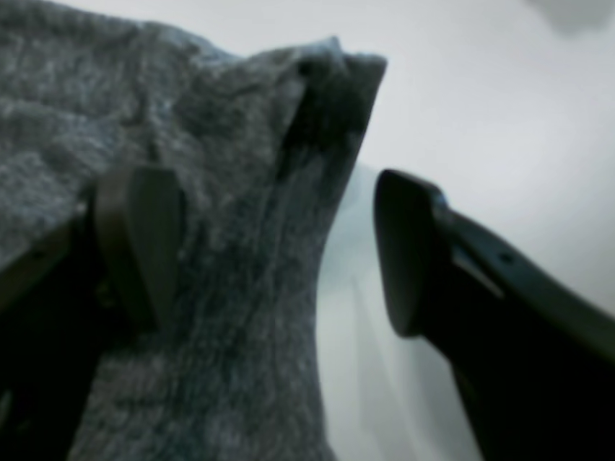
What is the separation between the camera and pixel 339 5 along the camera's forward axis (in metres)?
0.160

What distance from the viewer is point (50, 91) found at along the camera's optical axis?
112mm

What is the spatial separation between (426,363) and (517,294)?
0.091 metres

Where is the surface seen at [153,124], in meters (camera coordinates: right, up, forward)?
(-0.045, 0.031, 0.112)

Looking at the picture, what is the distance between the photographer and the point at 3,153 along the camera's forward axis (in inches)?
4.22

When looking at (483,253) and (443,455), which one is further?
(443,455)

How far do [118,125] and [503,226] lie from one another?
0.151 m

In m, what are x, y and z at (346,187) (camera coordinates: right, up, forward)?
(0.012, 0.014, 0.128)

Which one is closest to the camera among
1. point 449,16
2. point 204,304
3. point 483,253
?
point 483,253

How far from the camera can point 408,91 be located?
0.540 feet

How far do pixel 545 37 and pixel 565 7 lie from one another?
25 mm

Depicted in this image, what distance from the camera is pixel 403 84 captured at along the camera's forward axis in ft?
0.539

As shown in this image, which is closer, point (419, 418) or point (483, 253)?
point (483, 253)

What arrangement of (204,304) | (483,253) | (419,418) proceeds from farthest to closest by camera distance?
(419,418)
(204,304)
(483,253)

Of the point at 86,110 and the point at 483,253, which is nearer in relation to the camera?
the point at 483,253

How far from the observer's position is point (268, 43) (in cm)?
14.7

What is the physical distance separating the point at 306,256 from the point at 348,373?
1.80 inches

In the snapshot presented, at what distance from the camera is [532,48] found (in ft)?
0.630

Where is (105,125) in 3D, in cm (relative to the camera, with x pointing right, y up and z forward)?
(-6.1, 3.2, 11.4)

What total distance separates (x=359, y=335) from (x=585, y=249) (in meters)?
0.115

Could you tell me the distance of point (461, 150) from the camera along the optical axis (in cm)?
16.9

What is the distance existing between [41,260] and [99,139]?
0.058 m

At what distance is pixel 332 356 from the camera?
132 mm
